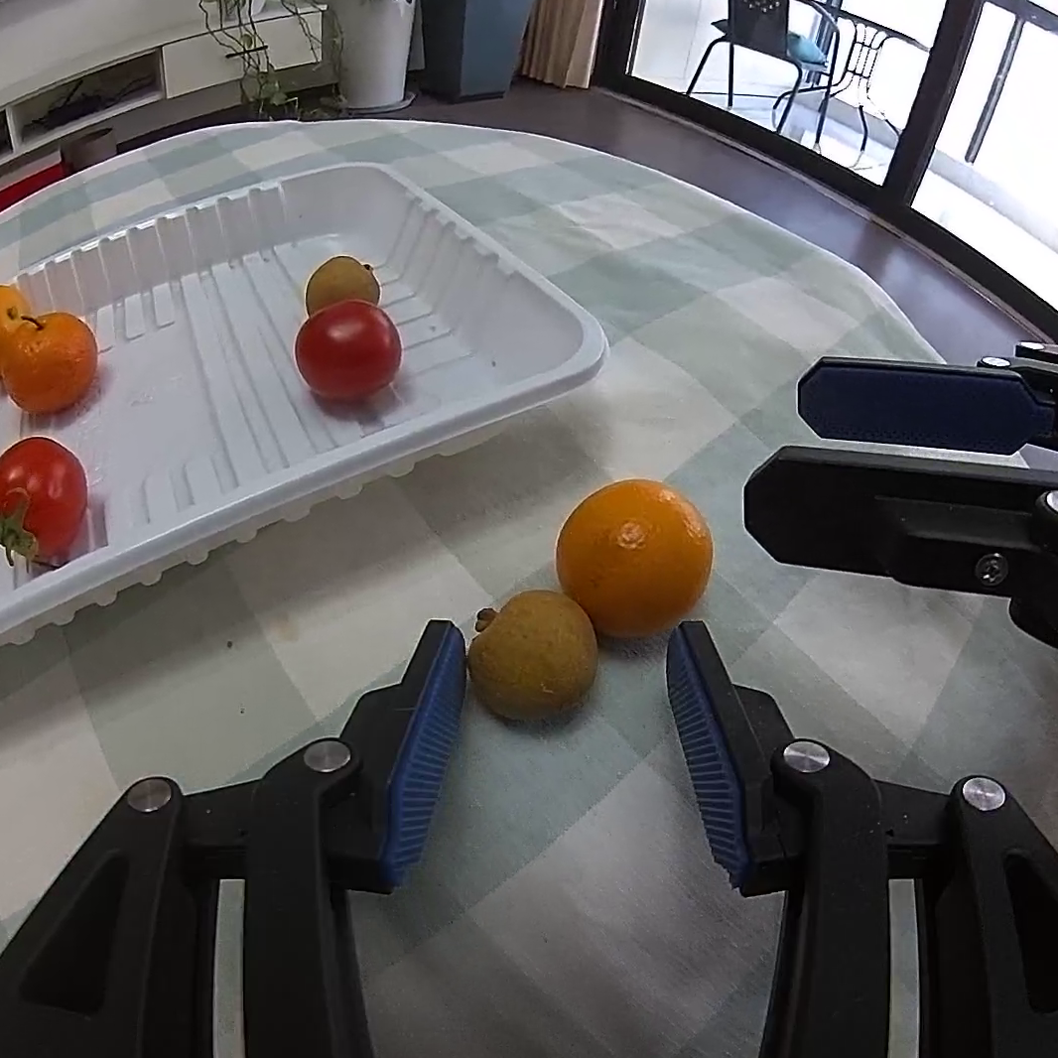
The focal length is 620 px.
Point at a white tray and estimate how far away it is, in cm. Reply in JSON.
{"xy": [199, 437], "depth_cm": 17.6}
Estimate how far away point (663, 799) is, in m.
0.127
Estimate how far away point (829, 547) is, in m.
0.088
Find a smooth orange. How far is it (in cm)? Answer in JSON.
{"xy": [635, 553], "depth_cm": 13.6}
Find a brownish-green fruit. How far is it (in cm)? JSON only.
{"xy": [531, 656], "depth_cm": 11.9}
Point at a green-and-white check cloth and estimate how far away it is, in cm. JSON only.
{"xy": [564, 975], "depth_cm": 9.8}
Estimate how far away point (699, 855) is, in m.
0.118
